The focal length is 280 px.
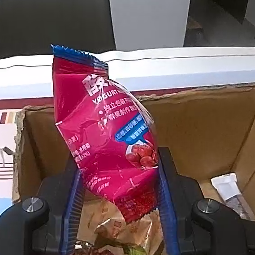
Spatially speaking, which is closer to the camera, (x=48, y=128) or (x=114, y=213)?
(x=48, y=128)

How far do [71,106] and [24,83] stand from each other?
0.424 m

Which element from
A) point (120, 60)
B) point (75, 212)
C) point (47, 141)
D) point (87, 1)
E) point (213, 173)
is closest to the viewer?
point (75, 212)

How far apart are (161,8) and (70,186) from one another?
53.02 inches

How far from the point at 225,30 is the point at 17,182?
264.0cm

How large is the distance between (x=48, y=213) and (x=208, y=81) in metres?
0.482

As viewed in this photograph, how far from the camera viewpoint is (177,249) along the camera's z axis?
0.074 m

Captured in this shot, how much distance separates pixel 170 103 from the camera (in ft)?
0.763

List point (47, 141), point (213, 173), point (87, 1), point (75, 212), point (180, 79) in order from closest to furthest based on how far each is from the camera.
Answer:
point (75, 212), point (47, 141), point (213, 173), point (180, 79), point (87, 1)

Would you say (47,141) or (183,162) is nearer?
(47,141)

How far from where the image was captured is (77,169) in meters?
0.103

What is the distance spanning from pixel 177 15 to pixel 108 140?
4.533 feet

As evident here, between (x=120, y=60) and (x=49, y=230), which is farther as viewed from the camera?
(x=120, y=60)

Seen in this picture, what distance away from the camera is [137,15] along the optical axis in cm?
128.6

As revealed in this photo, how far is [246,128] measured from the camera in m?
0.283

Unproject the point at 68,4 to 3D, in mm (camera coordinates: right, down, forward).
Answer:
(-173, -354, 732)

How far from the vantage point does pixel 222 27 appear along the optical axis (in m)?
2.460

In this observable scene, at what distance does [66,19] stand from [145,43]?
0.729 meters

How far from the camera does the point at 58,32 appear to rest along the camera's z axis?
0.756 m

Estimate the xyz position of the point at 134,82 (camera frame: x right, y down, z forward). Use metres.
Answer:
(0.012, -0.082, 0.498)

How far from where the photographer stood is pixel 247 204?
0.982ft

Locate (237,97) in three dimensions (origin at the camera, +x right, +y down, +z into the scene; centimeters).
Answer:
(10.5, -2.6, 24.7)

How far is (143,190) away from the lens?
101mm
